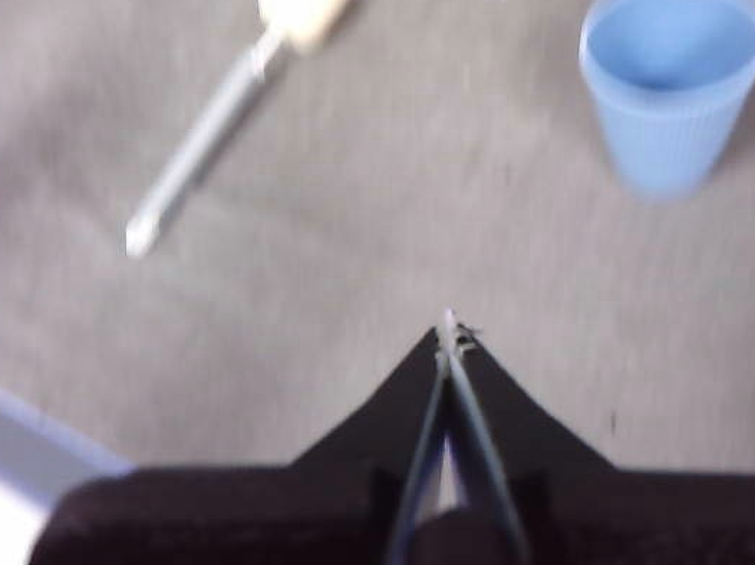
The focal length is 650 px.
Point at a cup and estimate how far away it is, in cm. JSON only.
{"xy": [675, 35], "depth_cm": 34.6}
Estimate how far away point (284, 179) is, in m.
0.450
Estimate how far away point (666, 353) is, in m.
0.341
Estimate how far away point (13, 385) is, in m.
0.423
